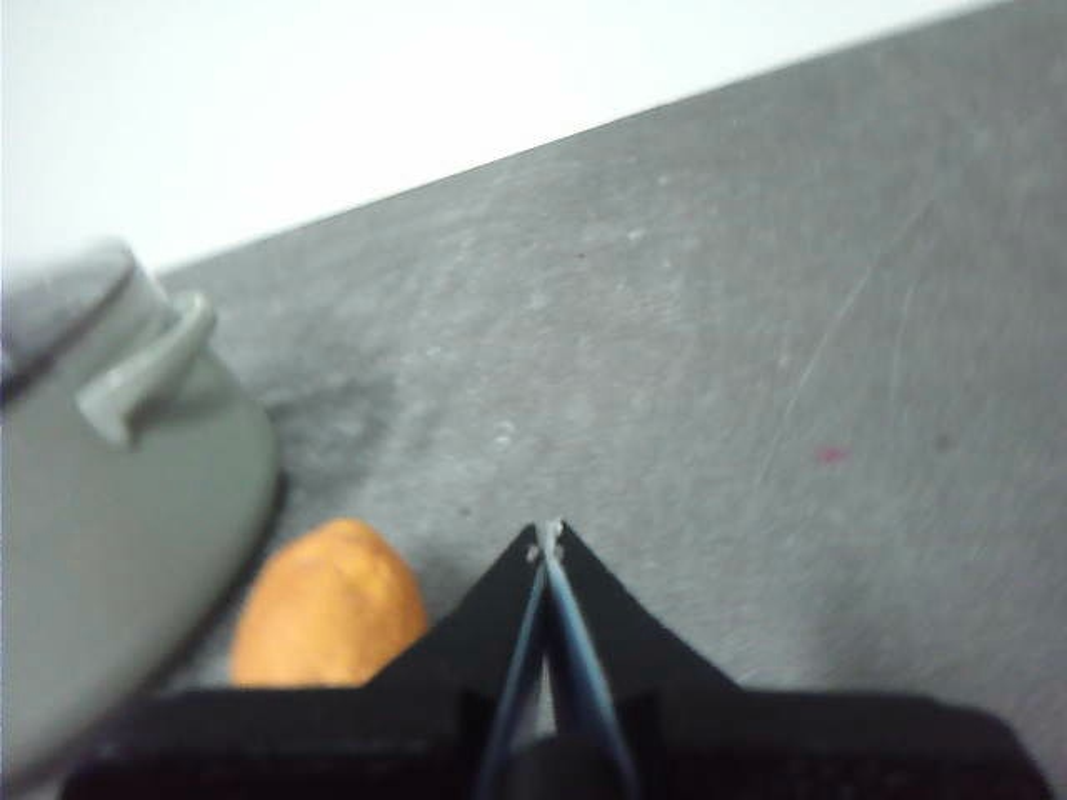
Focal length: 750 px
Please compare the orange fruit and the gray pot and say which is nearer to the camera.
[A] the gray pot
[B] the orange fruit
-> B
